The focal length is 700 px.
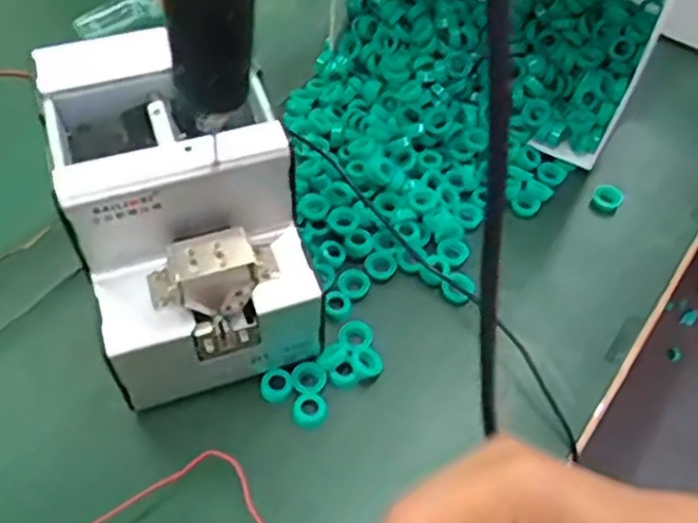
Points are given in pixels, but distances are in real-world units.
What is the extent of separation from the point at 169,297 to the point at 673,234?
374 mm

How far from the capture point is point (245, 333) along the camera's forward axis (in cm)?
40.5

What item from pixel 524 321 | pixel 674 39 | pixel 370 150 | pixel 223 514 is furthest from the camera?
pixel 674 39

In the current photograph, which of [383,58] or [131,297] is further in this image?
[383,58]

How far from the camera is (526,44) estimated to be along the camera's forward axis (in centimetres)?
58.2

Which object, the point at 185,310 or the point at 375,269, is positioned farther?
the point at 375,269

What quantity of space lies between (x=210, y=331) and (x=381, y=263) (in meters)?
0.164

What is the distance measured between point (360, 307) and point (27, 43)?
0.841 metres

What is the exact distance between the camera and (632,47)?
554 millimetres

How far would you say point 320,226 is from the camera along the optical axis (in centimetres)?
53.1

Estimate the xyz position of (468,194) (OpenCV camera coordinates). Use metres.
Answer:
(0.095, -0.053, 0.557)

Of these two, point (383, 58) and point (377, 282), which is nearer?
point (377, 282)

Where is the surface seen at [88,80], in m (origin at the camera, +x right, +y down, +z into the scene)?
(-0.149, -0.103, 0.402)

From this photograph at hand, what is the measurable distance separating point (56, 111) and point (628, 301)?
0.394 meters

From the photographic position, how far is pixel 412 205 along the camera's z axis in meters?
0.526

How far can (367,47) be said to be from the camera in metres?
0.612

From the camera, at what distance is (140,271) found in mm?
405

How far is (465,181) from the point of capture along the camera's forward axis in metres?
0.557

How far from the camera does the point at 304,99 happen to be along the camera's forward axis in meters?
0.609

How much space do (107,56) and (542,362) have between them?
0.331m

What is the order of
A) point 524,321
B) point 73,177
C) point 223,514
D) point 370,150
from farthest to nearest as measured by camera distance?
1. point 370,150
2. point 524,321
3. point 223,514
4. point 73,177

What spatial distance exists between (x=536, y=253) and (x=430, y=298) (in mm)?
90

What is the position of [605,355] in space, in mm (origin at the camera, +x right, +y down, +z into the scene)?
(172, 63, 472)
